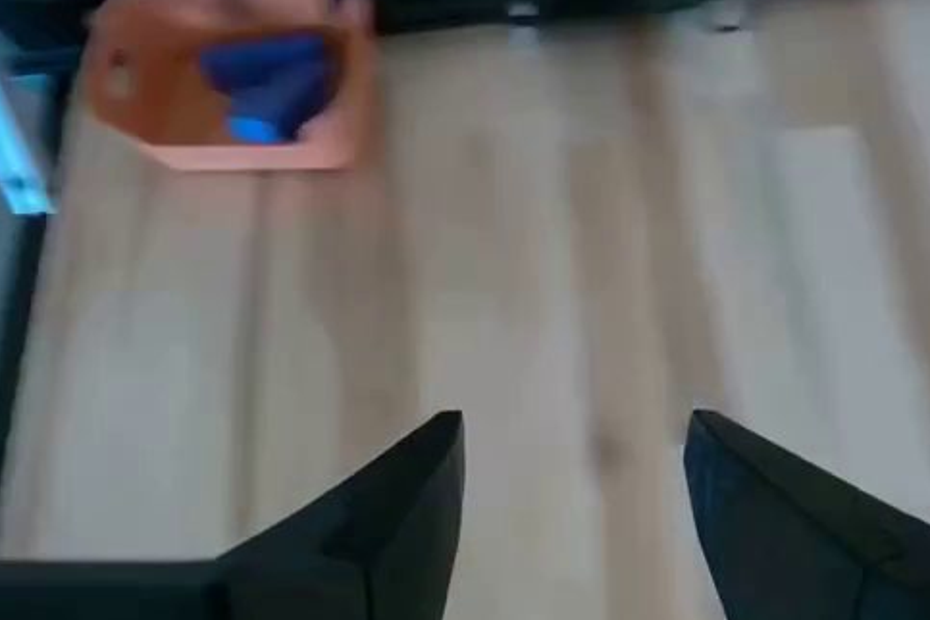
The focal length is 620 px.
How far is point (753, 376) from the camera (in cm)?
34.6
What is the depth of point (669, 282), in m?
0.371
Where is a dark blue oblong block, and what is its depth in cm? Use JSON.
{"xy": [245, 62], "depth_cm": 41.6}
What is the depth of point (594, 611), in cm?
31.3
